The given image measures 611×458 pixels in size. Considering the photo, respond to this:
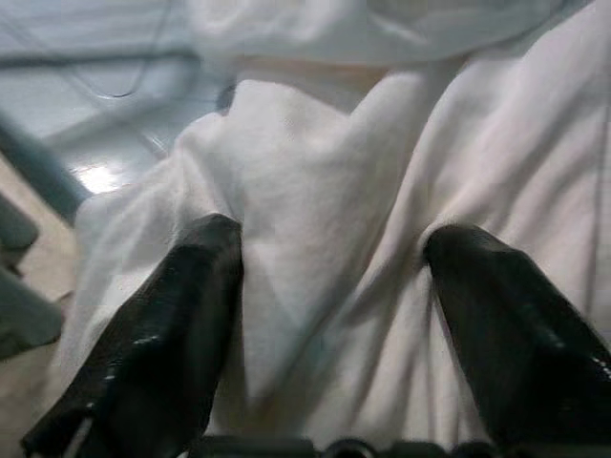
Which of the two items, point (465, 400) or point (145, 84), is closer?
point (465, 400)

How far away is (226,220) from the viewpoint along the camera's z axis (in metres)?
0.092

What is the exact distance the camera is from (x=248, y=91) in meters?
0.107

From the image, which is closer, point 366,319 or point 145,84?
point 366,319

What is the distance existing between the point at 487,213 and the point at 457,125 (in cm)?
2.5

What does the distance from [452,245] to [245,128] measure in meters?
0.057

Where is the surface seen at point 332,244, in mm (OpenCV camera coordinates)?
(6, 4, 87)

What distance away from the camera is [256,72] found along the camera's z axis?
0.367ft

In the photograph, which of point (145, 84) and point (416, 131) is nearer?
point (416, 131)

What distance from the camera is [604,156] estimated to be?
0.307ft

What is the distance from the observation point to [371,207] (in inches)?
3.68

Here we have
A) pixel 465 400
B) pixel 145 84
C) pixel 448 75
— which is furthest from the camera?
pixel 145 84

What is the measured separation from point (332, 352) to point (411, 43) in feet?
0.273

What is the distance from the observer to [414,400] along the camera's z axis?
0.085m

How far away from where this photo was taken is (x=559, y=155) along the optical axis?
3.89 inches

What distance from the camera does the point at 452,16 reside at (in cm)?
10.5

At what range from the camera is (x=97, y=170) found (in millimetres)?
144

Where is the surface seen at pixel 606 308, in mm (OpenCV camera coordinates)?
(66, 18, 84)

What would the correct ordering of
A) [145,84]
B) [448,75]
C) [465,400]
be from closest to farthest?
1. [465,400]
2. [448,75]
3. [145,84]

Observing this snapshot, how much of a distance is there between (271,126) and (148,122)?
0.296ft

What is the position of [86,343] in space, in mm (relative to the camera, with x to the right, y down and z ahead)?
(-52, 28, 92)

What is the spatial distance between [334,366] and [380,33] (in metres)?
0.085

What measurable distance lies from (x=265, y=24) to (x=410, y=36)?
4.1 centimetres
